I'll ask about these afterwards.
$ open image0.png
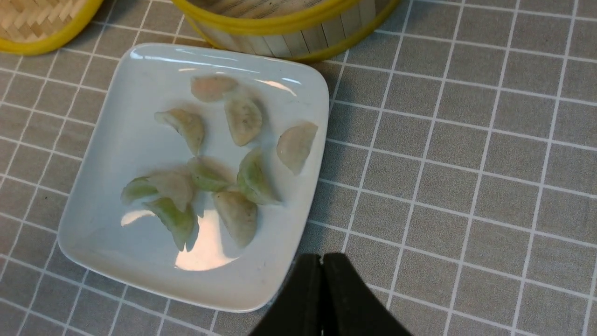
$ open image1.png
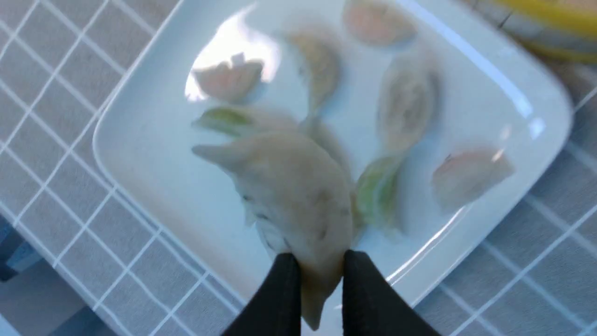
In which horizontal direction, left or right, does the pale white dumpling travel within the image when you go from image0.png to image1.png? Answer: right
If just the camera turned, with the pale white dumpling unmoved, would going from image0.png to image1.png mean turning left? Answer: yes
